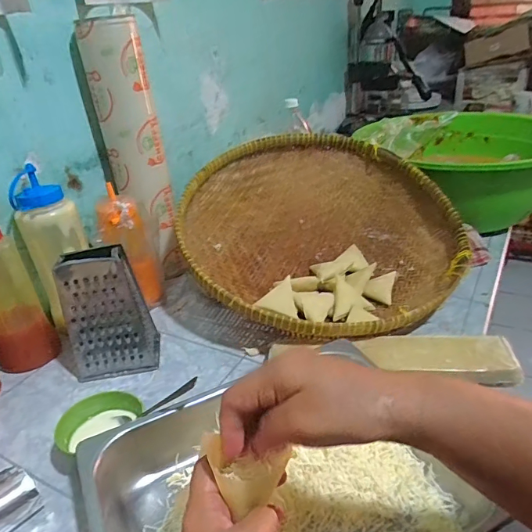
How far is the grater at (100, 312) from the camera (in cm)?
59.4
